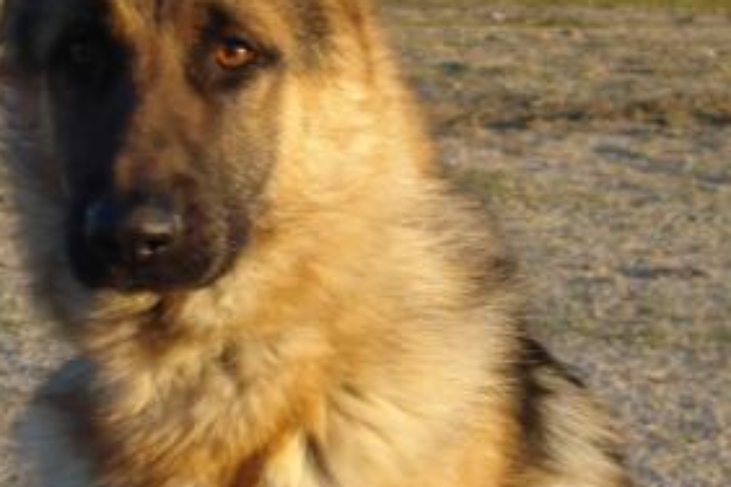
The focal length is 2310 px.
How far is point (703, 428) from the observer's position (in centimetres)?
639

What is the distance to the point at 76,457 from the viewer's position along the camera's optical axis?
3890mm

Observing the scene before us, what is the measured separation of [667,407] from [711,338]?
0.77 m

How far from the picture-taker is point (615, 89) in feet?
37.7

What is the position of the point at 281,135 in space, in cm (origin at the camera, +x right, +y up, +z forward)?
(-14, 18, 395)

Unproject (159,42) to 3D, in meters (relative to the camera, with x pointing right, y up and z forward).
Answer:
(-0.35, 0.35, 3.96)

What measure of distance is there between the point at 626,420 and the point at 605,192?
2824mm

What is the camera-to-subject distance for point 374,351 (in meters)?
3.84

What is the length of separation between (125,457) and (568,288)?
409 centimetres

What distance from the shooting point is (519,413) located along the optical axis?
389 cm

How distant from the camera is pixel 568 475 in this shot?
3.90 metres

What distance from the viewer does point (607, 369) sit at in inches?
271

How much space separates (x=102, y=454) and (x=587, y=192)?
5493mm

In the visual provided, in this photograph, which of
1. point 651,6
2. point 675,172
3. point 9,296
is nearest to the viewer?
point 9,296

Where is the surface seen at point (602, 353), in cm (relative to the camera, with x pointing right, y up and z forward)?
(71, -33, 703)

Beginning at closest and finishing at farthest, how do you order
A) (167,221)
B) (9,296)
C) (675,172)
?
(167,221), (9,296), (675,172)

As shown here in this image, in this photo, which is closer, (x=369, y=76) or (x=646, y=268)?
(x=369, y=76)

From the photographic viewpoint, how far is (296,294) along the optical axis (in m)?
3.85

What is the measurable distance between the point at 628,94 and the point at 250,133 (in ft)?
24.9

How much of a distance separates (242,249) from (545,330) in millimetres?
3464

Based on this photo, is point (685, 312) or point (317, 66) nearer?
point (317, 66)

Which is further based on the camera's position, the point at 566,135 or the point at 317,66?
the point at 566,135

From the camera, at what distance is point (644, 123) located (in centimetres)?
1066
